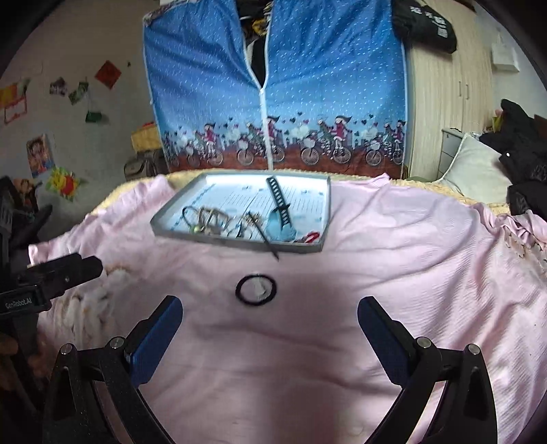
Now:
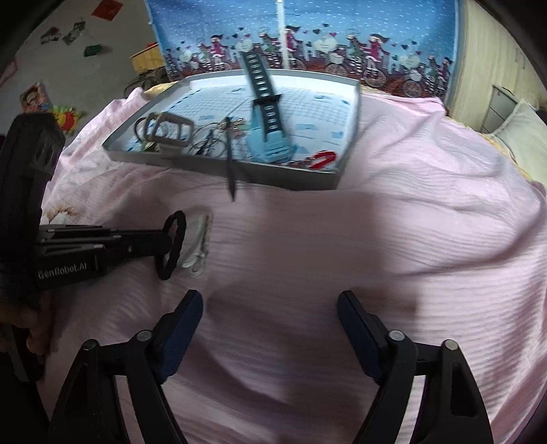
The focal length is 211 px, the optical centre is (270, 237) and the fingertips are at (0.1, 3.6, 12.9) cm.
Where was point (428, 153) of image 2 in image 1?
[375, 220]
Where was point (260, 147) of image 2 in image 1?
[278, 233]
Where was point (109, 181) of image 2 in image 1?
[165, 252]
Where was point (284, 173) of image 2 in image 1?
[292, 247]
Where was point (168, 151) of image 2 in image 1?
[213, 234]
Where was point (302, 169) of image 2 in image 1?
[301, 244]
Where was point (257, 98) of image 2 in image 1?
[277, 205]
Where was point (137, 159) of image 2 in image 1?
[183, 237]
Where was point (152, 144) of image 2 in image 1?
[202, 229]
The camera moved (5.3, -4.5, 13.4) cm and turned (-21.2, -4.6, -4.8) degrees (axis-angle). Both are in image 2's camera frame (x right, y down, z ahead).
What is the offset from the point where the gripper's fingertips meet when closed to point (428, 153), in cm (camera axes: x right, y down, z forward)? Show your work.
In image 1: (375, 220)
Lens distortion: too large to triangulate
Depth ≈ 16.3 cm
Right of the camera ≈ 16.8 cm
Down from the camera ≈ -9.0 cm
Offset = (right, down, depth) − fingertips = (16.8, -9.0, 16.3) − (0.1, 3.6, 12.9) = (16.7, -12.6, 3.4) cm
Would closing now pinch that exact spot? no
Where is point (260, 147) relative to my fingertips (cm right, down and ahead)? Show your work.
In image 1: (278, 233)
Lens distortion: small
Without the rotation = (278, 233) rotated by (21.2, 4.6, 4.8) degrees = (300, 152)
Shift in x = 300 − 260 = 40 px
Pixels from centre = 300 − 270 = 30 px
Depth = (focal length × move right − pixels from centre × move ahead) / shift = (211 × 5.3 − 30 × 13.4) / 40 = (1118.3 − 402) / 40 = 716.3 / 40 = 17.9 cm
Right of the camera ≈ -0.9 cm
Down from the camera ≈ -8.3 cm
Offset = (right, down, depth) − fingertips = (-0.9, -8.3, 17.9) − (0.1, 3.6, 12.9) = (-1.0, -11.9, 5.0) cm
Would closing now pinch that exact spot? no
